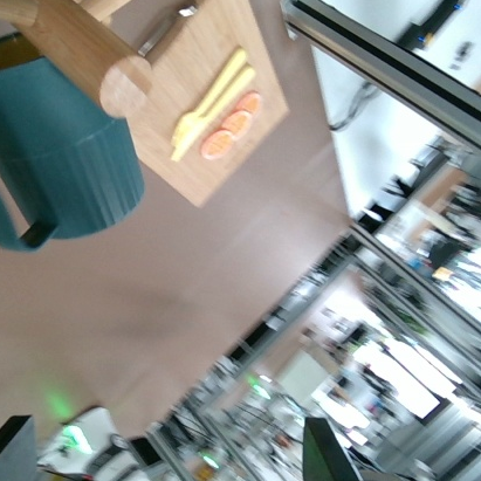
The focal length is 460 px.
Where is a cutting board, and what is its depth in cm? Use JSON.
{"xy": [203, 39], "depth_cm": 55.6}
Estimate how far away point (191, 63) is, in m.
0.572
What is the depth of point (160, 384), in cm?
153.5
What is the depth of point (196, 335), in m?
1.426
